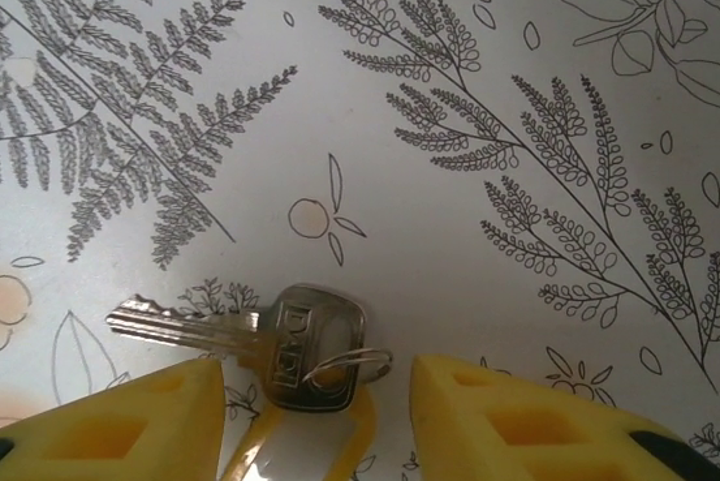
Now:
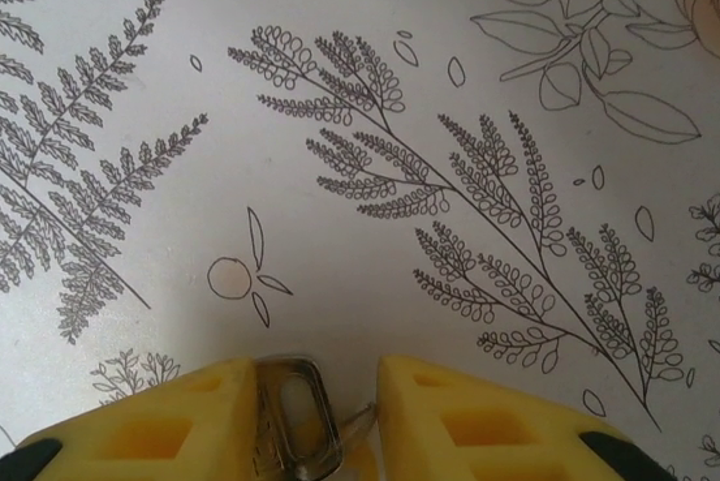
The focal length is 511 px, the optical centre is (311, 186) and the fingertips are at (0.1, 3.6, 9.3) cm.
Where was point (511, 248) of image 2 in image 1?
[576, 205]
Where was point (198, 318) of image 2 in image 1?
[277, 254]
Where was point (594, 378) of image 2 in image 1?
[652, 336]
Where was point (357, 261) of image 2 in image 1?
[428, 209]
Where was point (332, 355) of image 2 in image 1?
[397, 295]
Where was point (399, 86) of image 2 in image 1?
[476, 47]
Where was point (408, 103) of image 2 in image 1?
[483, 63]
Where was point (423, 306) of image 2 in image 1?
[489, 256]
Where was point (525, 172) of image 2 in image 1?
[593, 134]
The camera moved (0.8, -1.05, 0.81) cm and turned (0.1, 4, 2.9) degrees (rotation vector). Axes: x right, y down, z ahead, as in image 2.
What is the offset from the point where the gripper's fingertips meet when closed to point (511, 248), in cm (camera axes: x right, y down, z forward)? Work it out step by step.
In image 1: (576, 205)
Lens distortion: small
With the camera's turn undone = (576, 205) rotated by (-0.1, -4, -2.9) degrees = (533, 193)
Parallax in y = 193 - 248 = -55 px
Pixels from centre = 193 - 186 = 7 px
Depth = (focal length * move down - pixels from centre * move ahead) / parallax = (511 * (-1.05) - 7 * 0.81) / (-55) = (-536.55 - 5.67) / (-55) = -542.22 / (-55) = 9.9 cm
Right of the camera = (x - centre x) * depth / focal length = (511 - 311) * 9.9 / 511 = 3.9 cm
Down from the camera = (y - centre y) * depth / focal length = (248 - 186) * 9.9 / 511 = 1.2 cm
Offset = (right, down, depth) - fingertips = (3.9, 1.2, 9.9) - (0.1, 3.6, 9.3) = (3.8, -2.4, 0.6) cm
Between the fingers? no
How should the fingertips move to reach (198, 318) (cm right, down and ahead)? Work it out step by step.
In image 1: (277, 254)
Lens distortion: small
With the camera's turn undone = (277, 254) rotated by (-0.1, -4, -2.9) degrees = (244, 258)
Parallax in y = 258 - 318 = -60 px
Pixels from centre = 258 - 186 = 72 px
Depth = (focal length * move down - pixels from centre * move ahead) / parallax = (511 * (-1.05) - 72 * 0.81) / (-60) = (-536.55 - 58.32) / (-60) = -594.87 / (-60) = 9.9 cm
Right of the camera = (x - centre x) * depth / focal length = (198 - 311) * 9.9 / 511 = -2.2 cm
Down from the camera = (y - centre y) * depth / focal length = (318 - 186) * 9.9 / 511 = 2.6 cm
Offset = (right, down, depth) - fingertips = (-2.2, 2.6, 9.9) - (0.1, 3.6, 9.3) = (-2.3, -1.0, 0.6) cm
Between the fingers? maybe
